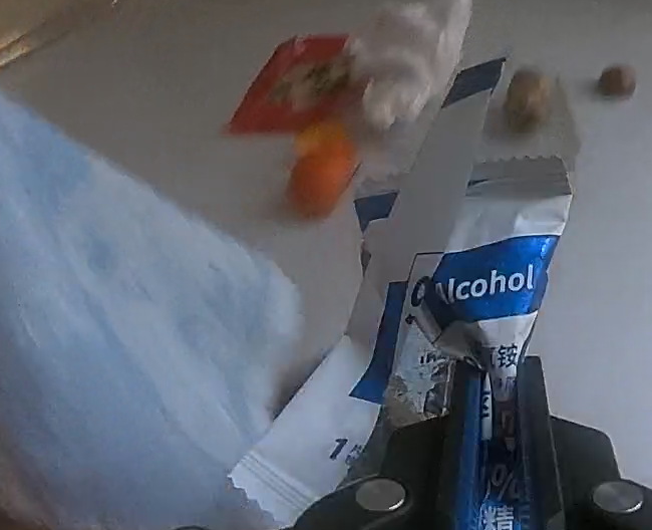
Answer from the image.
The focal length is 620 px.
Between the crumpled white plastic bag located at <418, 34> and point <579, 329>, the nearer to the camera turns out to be point <579, 329>.
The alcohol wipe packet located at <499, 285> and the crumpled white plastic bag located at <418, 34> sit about 28.4 cm from each other.
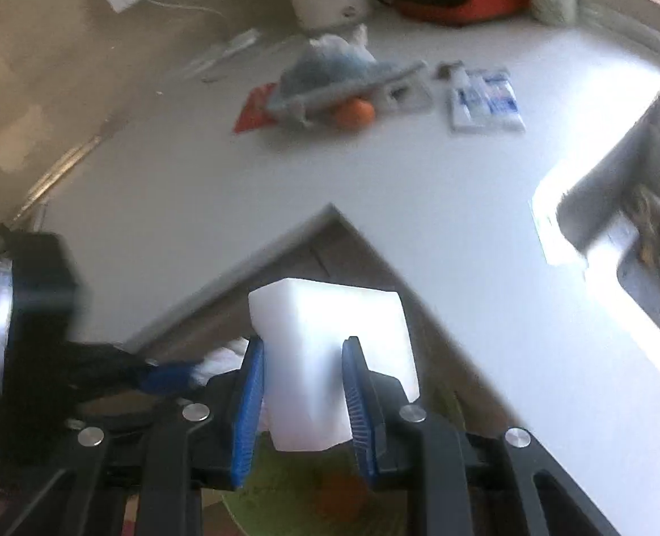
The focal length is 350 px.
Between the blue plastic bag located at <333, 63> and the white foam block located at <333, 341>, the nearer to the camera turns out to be the white foam block.
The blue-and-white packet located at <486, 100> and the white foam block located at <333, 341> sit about 30.1 cm from each other.
